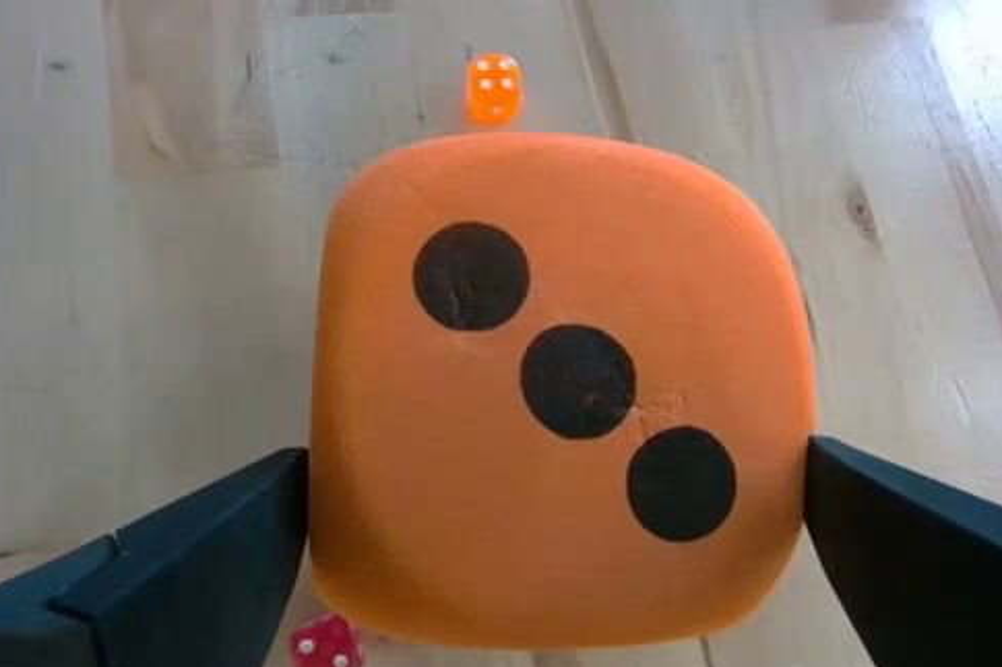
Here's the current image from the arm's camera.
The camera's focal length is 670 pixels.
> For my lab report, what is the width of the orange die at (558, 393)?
It measures about 77 millimetres.
